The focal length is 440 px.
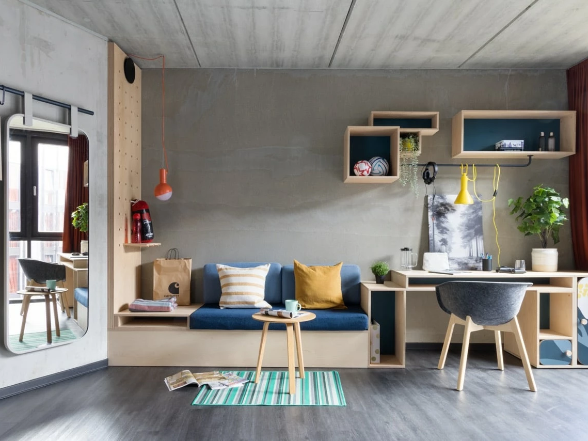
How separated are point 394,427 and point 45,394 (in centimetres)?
240

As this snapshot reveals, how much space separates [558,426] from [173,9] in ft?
12.4

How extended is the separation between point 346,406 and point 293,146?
2498 mm

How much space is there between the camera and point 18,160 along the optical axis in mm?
3092

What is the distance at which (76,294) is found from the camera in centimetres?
347

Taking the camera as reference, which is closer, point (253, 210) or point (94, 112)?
point (94, 112)

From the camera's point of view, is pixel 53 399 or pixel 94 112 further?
pixel 94 112

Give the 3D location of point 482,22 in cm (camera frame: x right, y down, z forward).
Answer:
(148, -155, 344)

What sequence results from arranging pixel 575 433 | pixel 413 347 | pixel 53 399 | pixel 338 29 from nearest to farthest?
pixel 575 433 < pixel 53 399 < pixel 338 29 < pixel 413 347

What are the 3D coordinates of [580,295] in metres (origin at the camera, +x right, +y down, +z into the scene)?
(2.48, 0.64, 3.78)

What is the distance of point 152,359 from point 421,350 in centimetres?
253

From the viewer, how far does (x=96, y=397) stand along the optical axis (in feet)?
9.96

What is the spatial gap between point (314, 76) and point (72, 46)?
85.3 inches

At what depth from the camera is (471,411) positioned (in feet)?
9.26

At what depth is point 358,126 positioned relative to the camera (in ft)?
13.9

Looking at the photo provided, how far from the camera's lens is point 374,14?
3.33m

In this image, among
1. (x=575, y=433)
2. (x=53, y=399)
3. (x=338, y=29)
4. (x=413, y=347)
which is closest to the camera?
(x=575, y=433)

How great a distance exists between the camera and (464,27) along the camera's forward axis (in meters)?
3.52

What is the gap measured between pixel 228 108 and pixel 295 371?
257cm

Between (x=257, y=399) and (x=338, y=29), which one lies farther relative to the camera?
(x=338, y=29)

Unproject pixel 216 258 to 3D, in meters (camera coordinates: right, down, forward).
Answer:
(-0.77, 0.38, 4.37)

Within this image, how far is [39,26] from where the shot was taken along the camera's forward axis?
3.25 m

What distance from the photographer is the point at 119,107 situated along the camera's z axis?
3.89 metres
